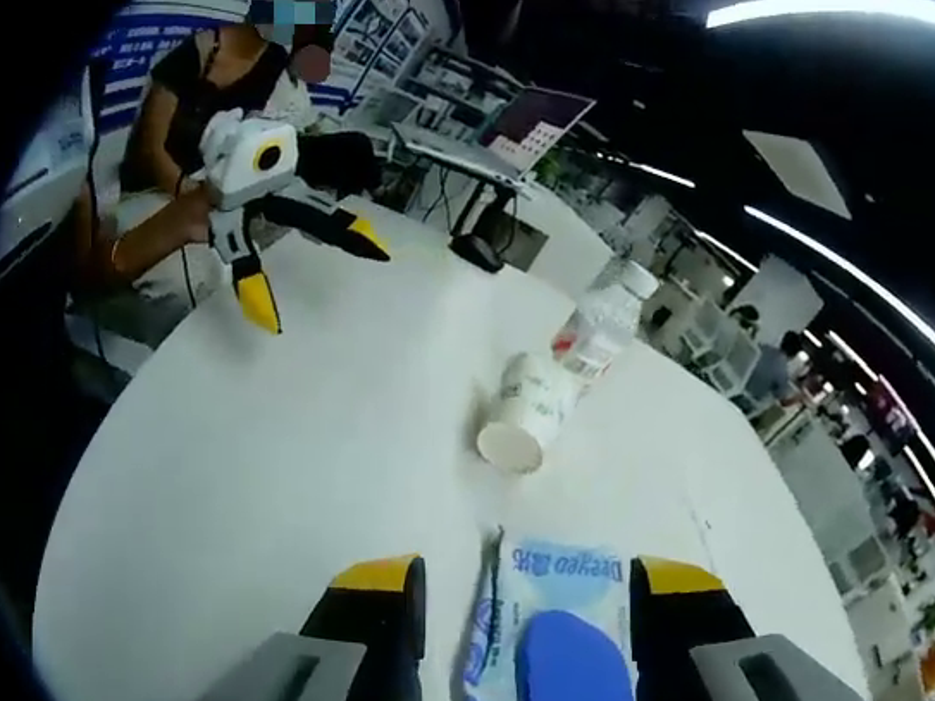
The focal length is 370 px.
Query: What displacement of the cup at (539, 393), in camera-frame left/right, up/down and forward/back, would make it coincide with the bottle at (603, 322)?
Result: right by 5.7 centimetres, up by 6.2 centimetres, forward by 2.4 centimetres
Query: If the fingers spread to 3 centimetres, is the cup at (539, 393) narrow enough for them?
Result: nope
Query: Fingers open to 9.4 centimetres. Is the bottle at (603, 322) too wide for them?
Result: nope
